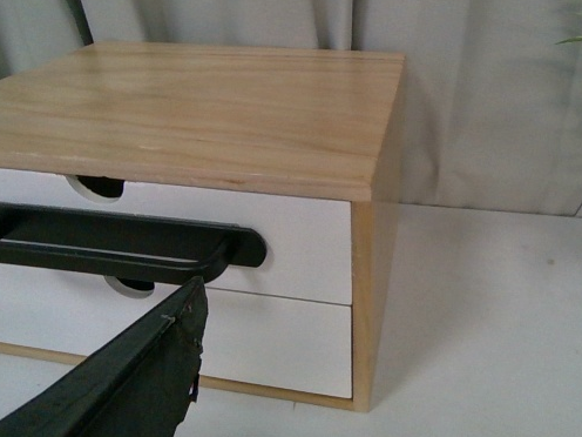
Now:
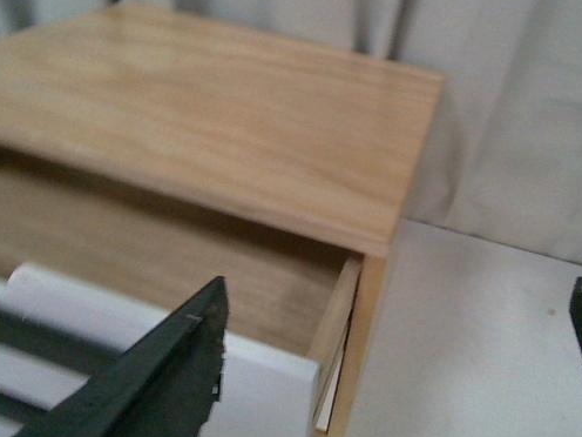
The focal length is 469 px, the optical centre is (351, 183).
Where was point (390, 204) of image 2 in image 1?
[367, 157]
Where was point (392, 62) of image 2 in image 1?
[355, 52]
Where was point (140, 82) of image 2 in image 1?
[122, 101]
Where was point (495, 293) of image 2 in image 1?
[494, 254]
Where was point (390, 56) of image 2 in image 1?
[352, 48]
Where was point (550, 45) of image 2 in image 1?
[498, 9]
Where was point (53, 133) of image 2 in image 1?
[49, 149]
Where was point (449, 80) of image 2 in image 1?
[412, 59]
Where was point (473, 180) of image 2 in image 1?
[453, 152]
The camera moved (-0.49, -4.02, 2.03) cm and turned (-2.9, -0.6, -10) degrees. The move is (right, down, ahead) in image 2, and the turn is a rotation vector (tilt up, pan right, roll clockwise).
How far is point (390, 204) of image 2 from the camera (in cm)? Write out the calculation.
Match in image 1: (367, 157)
Lens distortion: small
Without the rotation = (367, 157) rotated by (2.9, 0.6, 10) degrees = (378, 137)
Shift in y = 137 - 204 = -67 px
Pixels from centre = 137 - 183 = -46 px
Depth = (focal length * move down - pixels from centre * move ahead) / shift = (469 * (-4.02) - (-46) * 2.03) / (-67) = (-1885.38 - (-93.38)) / (-67) = -1792 / (-67) = 26.7 cm
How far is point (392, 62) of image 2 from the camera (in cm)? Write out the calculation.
Match in image 1: (355, 52)
Lens distortion: small
Without the rotation = (355, 52) rotated by (2.9, 0.6, 10) degrees = (385, 29)
Shift in y = 29 - 62 = -33 px
Pixels from centre = 29 - 183 = -154 px
Depth = (focal length * move down - pixels from centre * move ahead) / shift = (469 * (-4.02) - (-154) * 2.03) / (-33) = (-1885.38 - (-312.62)) / (-33) = -1572.76 / (-33) = 47.7 cm
